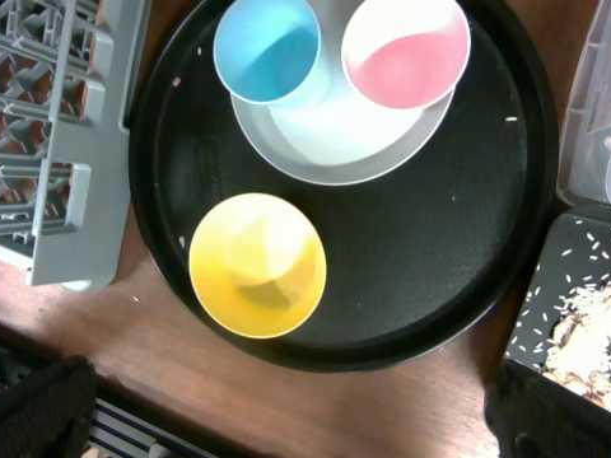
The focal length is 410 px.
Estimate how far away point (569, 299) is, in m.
0.320
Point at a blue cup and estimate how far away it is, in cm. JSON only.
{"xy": [271, 61], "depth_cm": 34.4}
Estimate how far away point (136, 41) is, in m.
0.384
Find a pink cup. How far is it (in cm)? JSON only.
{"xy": [407, 36], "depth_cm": 31.8}
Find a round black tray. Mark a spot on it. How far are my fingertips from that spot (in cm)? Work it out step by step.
Where the fingertips would meet: pixel (288, 379), depth ≈ 9.5 cm
Round black tray: pixel (429, 229), depth ≈ 34.7 cm
Ahead = object depth - fingertip depth = 34.7 - 9.5 = 25.2 cm
Right of the fingertips ≈ 11.8 cm
Down from the fingertips ≈ -3.3 cm
Distance = √(ahead² + right² + down²) = √(25.2² + 11.8² + (-3.3)²) = 28.0 cm
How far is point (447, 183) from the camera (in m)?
0.339
